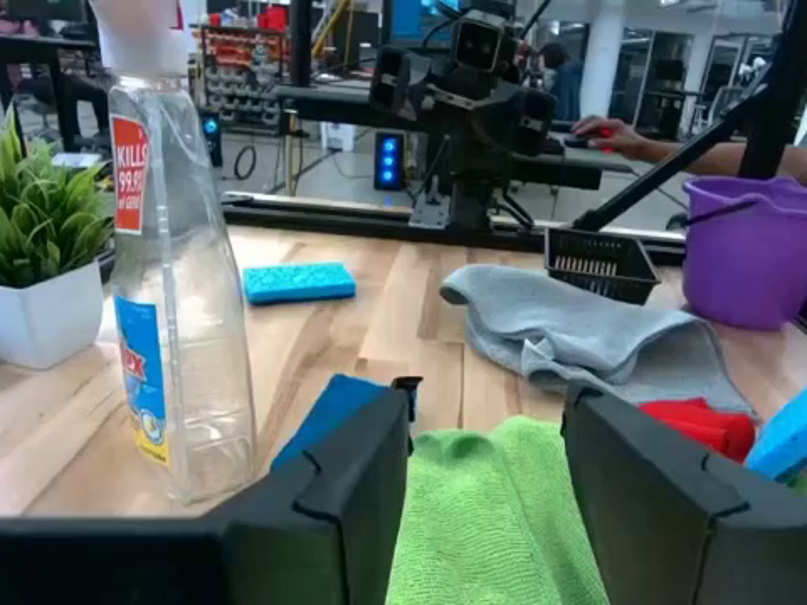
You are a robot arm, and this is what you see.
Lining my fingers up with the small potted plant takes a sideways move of 287 mm to the left.
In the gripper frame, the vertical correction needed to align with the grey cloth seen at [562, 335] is 120 mm down.
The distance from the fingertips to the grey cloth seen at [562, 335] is 353 mm.
